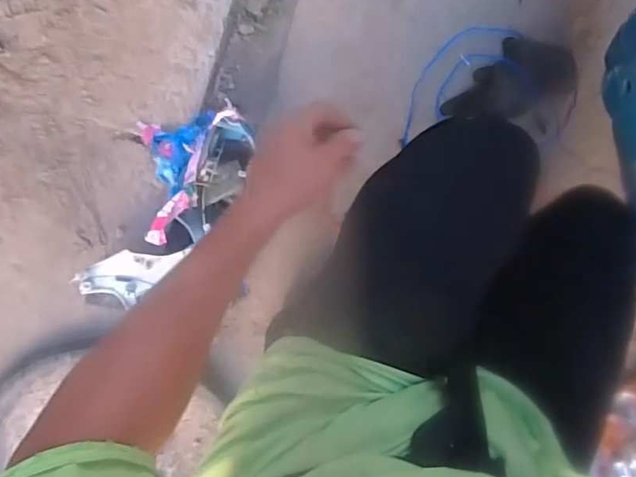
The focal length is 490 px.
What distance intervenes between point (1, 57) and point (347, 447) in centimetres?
75.1

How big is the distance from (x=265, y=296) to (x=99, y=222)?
0.902 feet

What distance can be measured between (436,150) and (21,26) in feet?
2.141

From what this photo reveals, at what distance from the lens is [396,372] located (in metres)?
0.463

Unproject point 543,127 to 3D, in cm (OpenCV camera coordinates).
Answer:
(36.6, -18.0, 73.9)

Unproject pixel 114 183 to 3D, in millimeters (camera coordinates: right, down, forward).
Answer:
(-301, -85, 816)

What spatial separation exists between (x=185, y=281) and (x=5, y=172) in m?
0.572

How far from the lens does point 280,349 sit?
47.8 centimetres

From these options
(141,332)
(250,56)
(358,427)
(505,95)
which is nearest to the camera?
(141,332)

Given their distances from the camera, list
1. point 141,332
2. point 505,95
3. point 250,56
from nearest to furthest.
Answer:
point 141,332 → point 505,95 → point 250,56

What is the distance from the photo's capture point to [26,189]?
0.838 m

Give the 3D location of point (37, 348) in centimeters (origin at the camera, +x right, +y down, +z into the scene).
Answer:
(-41.9, 16.8, 85.1)

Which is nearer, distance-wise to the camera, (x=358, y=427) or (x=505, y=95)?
(x=358, y=427)

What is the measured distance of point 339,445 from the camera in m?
0.423

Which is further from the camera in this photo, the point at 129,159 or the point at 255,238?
the point at 129,159

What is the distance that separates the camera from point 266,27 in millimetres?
787

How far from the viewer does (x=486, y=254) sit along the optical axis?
509 millimetres

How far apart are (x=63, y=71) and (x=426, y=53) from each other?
542 mm

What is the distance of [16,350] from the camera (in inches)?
34.00

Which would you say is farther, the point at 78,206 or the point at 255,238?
the point at 78,206

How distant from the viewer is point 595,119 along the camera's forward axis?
69.0 centimetres

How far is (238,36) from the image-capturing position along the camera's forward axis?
0.802 m

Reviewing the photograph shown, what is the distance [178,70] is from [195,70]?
0.027 metres
